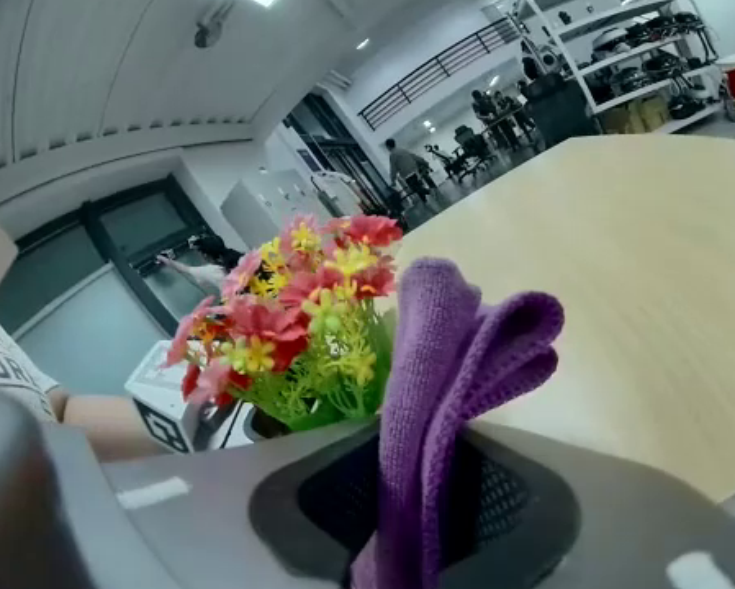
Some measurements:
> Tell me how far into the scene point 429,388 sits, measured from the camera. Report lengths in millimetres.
About 79mm from the camera.
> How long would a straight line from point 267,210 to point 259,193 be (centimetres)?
Estimated: 18.5cm.
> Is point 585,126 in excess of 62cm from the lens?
Yes.
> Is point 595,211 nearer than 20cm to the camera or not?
No.
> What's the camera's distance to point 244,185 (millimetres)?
I'd estimate 2041mm.
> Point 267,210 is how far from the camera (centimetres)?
Its depth is about 212.1cm.
